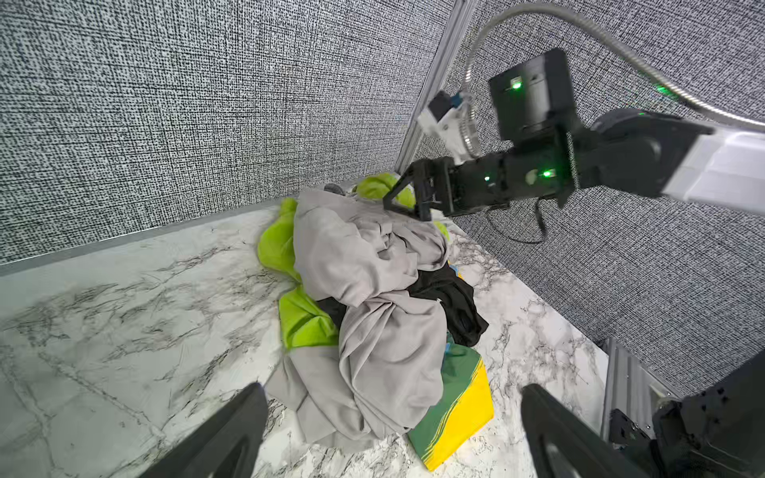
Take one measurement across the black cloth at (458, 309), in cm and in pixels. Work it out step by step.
True size: about 14.3 cm
Opposite edges: (421, 271), (481, 333)
Size in pixels = sqrt((481 - 421)^2 + (333 - 271)^2) = 86 px
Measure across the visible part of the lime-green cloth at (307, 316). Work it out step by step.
True size: about 7.0 cm
Opposite edges: (280, 319), (327, 314)
Size in pixels = sqrt((327 - 280)^2 + (319 - 314)^2) = 47 px
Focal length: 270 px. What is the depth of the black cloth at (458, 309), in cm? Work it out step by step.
Depth = focal length * true size / size in pixels = 270 * 14.3 / 86 = 44.9 cm
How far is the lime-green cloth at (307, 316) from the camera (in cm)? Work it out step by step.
Depth = focal length * true size / size in pixels = 270 * 7.0 / 47 = 40.2 cm
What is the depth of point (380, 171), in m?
0.840
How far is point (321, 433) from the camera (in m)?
0.320
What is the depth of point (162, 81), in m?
0.358
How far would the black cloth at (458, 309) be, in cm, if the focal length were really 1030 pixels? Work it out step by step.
Depth = focal length * true size / size in pixels = 1030 * 14.3 / 86 = 171.3 cm
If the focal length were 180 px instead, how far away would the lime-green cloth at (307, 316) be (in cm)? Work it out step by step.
Depth = focal length * true size / size in pixels = 180 * 7.0 / 47 = 26.8 cm
